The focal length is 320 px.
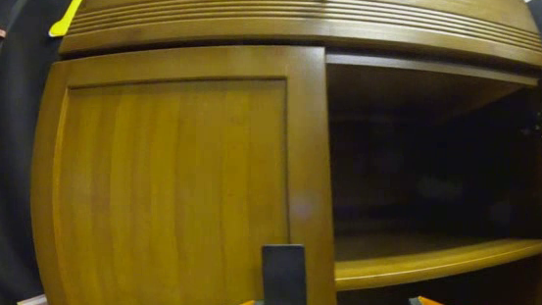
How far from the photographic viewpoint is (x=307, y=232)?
0.232 meters

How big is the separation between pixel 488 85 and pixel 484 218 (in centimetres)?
24.4

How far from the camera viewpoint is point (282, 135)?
0.248 m

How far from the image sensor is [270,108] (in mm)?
251

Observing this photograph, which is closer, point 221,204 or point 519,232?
point 221,204

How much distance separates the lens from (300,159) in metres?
0.242

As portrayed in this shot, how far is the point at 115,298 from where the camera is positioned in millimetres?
224

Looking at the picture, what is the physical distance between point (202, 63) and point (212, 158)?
0.091 m

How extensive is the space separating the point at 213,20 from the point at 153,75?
0.255 ft

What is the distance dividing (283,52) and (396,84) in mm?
147

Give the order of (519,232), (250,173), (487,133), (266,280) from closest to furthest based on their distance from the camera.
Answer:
(266,280) < (250,173) < (519,232) < (487,133)

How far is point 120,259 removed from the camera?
9.09 inches

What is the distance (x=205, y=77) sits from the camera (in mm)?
253

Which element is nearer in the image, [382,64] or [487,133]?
[382,64]

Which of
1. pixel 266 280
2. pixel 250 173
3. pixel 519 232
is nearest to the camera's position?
pixel 266 280

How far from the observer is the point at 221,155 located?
24.5 centimetres

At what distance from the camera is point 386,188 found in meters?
0.605

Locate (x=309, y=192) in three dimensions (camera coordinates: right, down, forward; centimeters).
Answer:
(2.9, 3.5, 23.7)

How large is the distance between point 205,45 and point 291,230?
0.642ft

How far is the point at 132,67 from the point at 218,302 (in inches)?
9.27

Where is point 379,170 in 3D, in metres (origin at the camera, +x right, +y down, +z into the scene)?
(0.221, 0.041, 0.609)

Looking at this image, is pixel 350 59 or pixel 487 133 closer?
pixel 350 59

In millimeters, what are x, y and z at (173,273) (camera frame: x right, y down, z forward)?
(-83, 109, 231)
